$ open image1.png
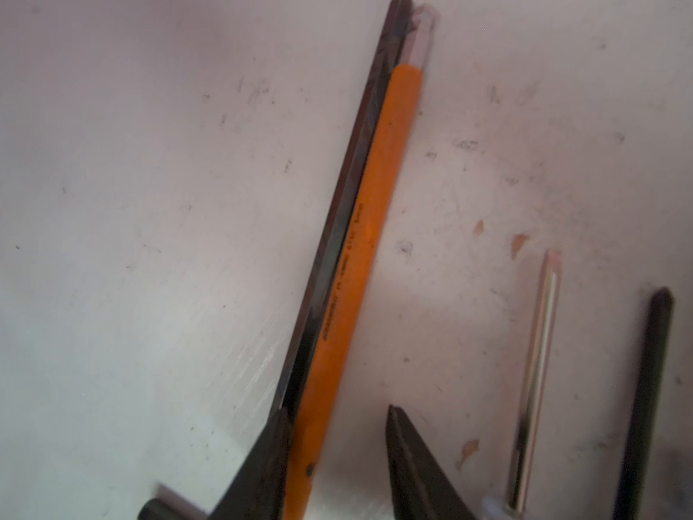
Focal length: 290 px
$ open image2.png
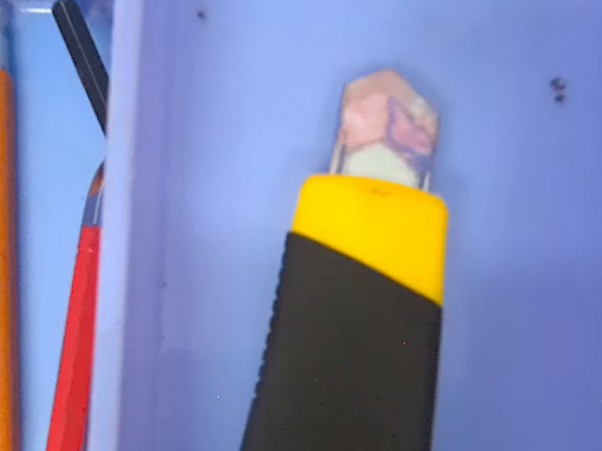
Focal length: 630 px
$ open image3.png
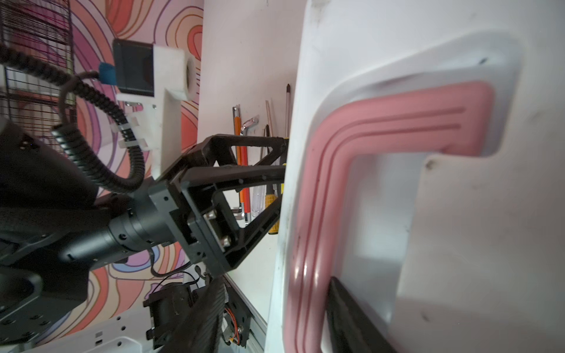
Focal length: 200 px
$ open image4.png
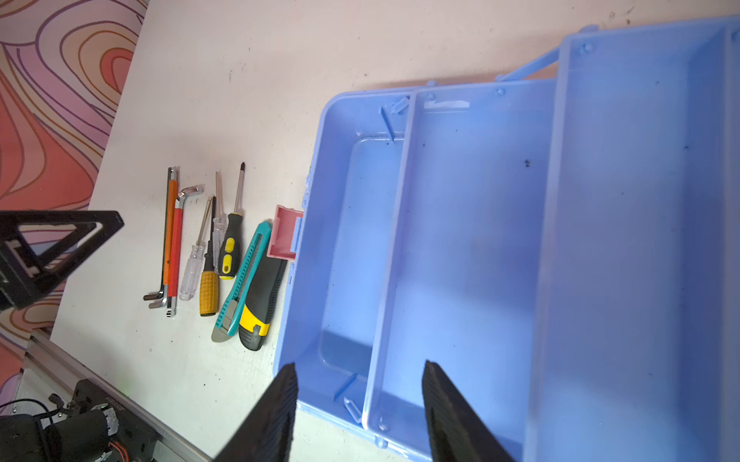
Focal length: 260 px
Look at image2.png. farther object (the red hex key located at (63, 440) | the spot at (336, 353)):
the red hex key located at (63, 440)
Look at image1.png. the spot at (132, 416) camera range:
4.7 inches
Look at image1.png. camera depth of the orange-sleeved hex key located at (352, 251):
3.8 inches
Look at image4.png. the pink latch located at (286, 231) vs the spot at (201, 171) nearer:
the pink latch located at (286, 231)
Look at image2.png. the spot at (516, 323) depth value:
4.9 inches
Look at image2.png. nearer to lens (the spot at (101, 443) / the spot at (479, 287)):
the spot at (101, 443)
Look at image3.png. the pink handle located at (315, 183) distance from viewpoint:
3.2 inches
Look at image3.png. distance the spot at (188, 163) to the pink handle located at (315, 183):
5.0 inches
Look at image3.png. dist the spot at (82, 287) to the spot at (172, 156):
5.1 inches
